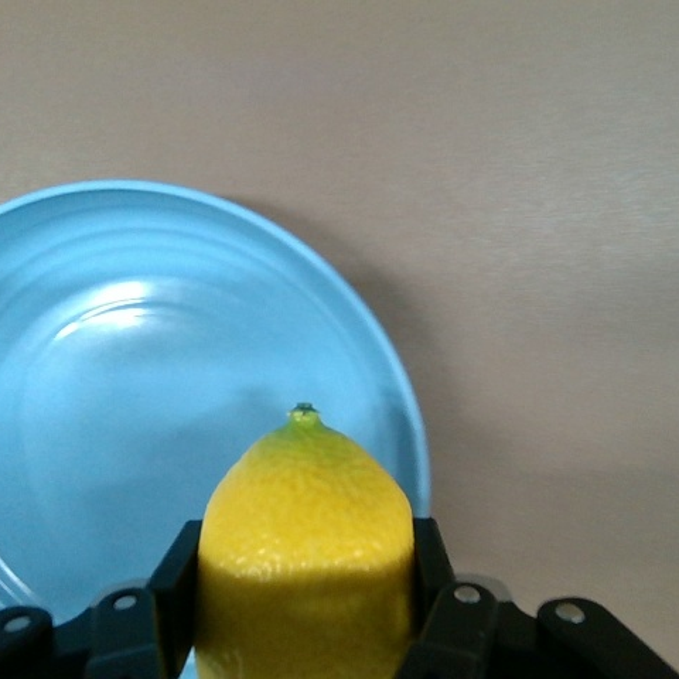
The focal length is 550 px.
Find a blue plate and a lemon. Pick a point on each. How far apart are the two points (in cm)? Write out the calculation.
Blue plate: pixel (96, 345), depth ≈ 19.6 cm
Lemon: pixel (304, 587), depth ≈ 12.1 cm
Gap in the image plane ≈ 9.7 cm
Depth gap = 19.6 − 12.1 = 7.5 cm
Straight-line distance = √(gap in the image plane² + depth gap²) = √(9.7² + 7.5²) = 12.3 cm
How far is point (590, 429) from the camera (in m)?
0.196
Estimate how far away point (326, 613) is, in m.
0.120
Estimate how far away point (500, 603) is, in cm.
11.3
